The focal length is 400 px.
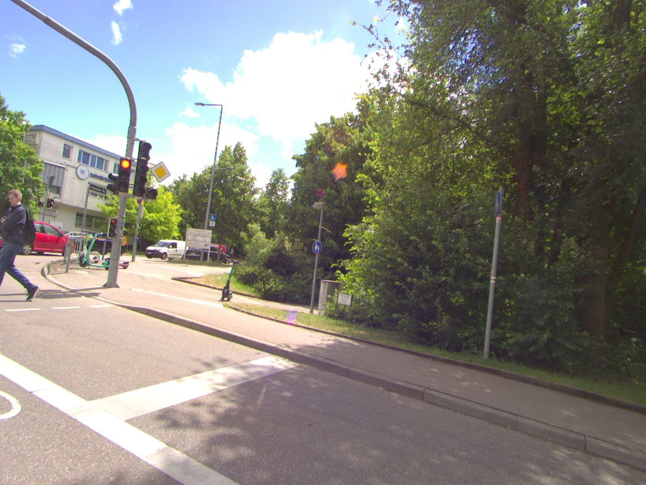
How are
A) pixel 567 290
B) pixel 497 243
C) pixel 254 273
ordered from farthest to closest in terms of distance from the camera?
1. pixel 254 273
2. pixel 497 243
3. pixel 567 290

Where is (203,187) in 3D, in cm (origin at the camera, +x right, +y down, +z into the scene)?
(-796, -352, 2621)

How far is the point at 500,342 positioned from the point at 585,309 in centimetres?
306

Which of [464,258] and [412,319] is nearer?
[464,258]

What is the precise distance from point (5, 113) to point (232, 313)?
3123 cm

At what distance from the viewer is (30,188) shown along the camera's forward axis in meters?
31.2

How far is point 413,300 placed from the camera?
8.05 m

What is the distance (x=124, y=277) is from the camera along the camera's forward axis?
1256 cm

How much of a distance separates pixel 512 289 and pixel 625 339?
130 inches

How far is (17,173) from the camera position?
97.1 ft

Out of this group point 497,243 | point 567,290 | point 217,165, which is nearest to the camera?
point 567,290

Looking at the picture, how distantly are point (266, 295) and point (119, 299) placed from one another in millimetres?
10835

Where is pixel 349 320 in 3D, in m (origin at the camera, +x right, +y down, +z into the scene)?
(0.78, 2.33, 12.29)

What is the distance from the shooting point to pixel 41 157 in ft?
121

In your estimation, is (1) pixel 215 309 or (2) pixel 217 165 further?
(2) pixel 217 165

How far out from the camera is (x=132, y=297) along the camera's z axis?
8.79 m

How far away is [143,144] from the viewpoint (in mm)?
9802

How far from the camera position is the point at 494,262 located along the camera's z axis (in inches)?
320

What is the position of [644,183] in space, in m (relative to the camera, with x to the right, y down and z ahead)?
(6.27, -1.11, 8.22)

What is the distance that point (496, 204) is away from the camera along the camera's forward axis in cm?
724

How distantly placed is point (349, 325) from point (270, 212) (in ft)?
81.0

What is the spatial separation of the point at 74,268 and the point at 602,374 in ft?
46.5

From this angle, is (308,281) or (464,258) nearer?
(464,258)
